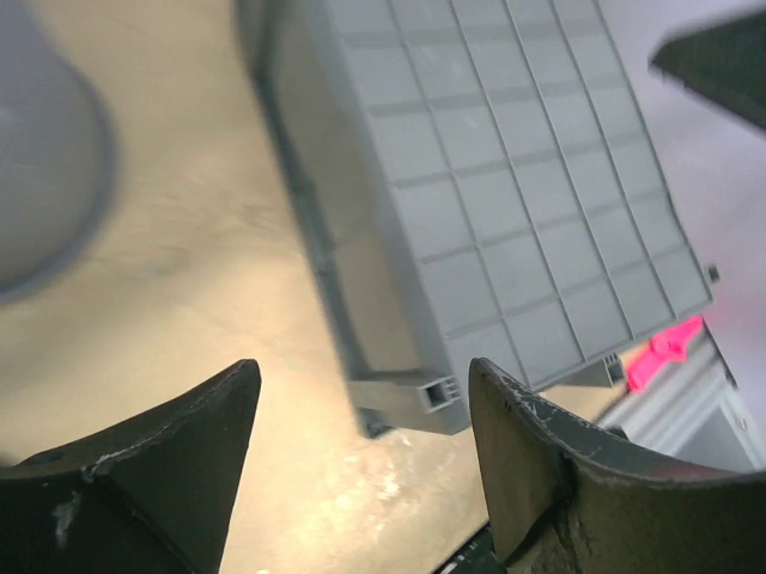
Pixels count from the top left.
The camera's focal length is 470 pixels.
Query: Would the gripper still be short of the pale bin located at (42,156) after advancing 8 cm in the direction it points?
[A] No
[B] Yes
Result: [B] Yes
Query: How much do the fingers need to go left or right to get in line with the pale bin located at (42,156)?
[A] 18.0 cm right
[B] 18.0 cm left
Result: [B] 18.0 cm left
